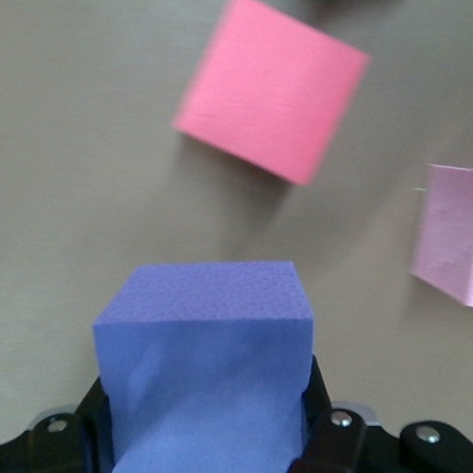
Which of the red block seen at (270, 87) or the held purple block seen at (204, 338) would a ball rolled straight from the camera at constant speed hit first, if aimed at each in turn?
The held purple block.

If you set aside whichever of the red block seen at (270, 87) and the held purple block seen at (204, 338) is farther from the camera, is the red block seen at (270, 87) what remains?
No.

